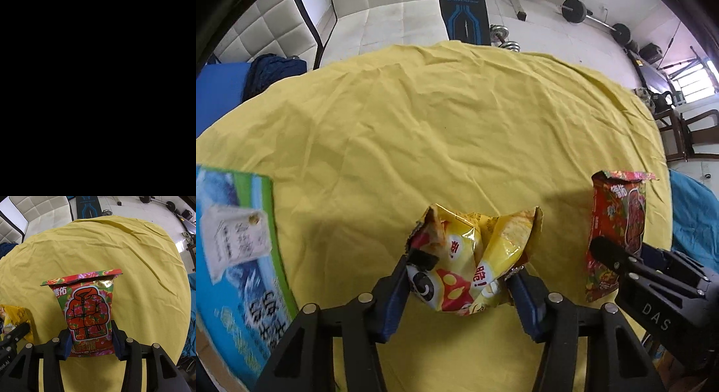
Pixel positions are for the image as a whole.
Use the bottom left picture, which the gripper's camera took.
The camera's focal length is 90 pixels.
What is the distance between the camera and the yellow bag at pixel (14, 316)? about 9.7 centimetres
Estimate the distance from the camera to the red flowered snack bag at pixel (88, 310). about 9.5 centimetres
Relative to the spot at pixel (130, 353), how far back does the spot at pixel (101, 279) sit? about 3.4 centimetres
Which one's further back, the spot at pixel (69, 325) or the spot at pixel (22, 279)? the spot at pixel (22, 279)
